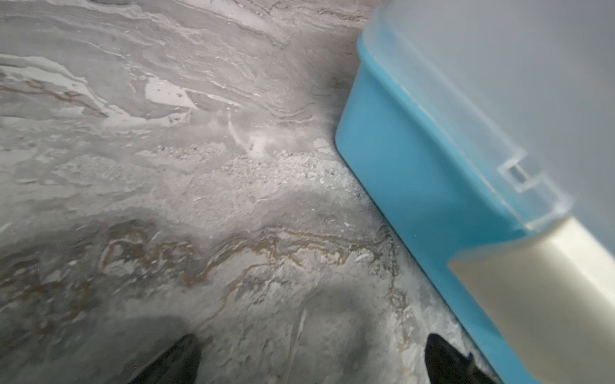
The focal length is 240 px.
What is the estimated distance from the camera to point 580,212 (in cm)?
6.2

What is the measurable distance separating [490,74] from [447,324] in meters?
0.114

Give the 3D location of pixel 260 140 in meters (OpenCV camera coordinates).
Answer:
(-0.029, -0.031, 0.150)

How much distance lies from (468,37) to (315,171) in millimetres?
95

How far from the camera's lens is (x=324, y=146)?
0.521 ft

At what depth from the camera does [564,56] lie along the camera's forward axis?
0.194 ft

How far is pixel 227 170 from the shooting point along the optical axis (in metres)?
0.136

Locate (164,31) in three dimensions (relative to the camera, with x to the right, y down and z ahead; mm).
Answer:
(-102, -108, 173)

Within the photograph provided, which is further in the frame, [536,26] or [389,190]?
[389,190]

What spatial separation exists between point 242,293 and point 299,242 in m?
0.035

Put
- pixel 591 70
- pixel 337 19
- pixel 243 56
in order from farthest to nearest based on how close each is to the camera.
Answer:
pixel 337 19
pixel 243 56
pixel 591 70

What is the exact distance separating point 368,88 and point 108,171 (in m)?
0.131

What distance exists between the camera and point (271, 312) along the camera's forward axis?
0.110 m

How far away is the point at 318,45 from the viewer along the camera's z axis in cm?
20.7

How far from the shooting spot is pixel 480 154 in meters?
0.075

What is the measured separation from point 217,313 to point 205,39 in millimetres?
176

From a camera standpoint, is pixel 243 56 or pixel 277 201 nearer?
pixel 277 201

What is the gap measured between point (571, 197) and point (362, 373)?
9.9cm

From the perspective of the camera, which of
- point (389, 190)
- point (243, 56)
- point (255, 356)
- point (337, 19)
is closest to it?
point (255, 356)

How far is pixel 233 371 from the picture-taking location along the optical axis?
9.8 cm

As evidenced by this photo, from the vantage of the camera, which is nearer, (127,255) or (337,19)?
(127,255)

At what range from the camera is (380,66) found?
91 mm

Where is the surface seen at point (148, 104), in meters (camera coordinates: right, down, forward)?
(-0.093, -0.048, 0.143)
